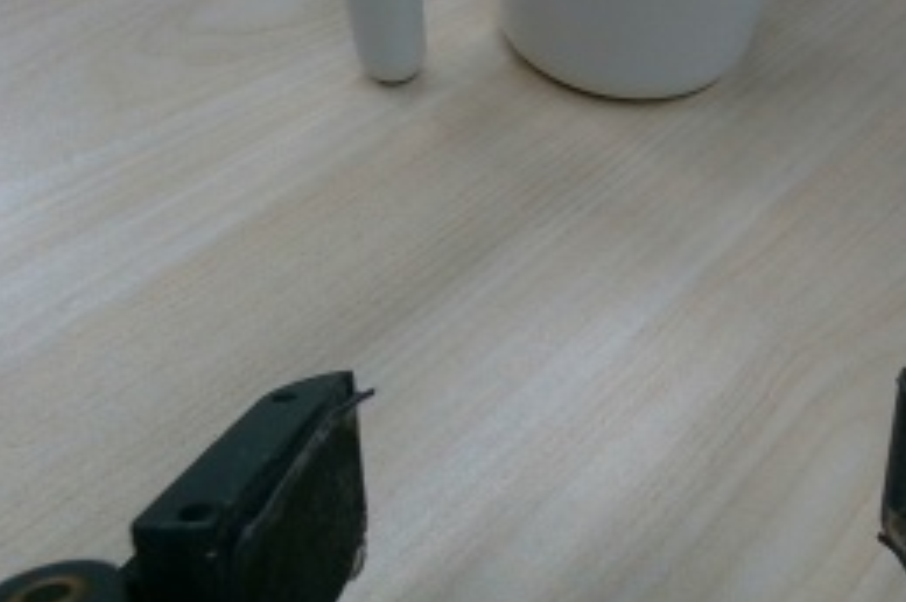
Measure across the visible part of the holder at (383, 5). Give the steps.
Real span ≈ 1.6 cm
Edge pixels: (351, 14), (421, 7)
Span in pixels = √((421 - 351)² + (14 - 7)²) = 70 px
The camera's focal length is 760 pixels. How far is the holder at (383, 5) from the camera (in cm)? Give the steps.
Depth = focal length · real span / span in pixels = 760 · 1.6 / 70 = 17.4 cm
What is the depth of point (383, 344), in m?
0.150
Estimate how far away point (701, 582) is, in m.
0.128
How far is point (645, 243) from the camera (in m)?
0.170
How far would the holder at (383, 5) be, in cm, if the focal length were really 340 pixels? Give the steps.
Depth = focal length · real span / span in pixels = 340 · 1.6 / 70 = 7.8 cm
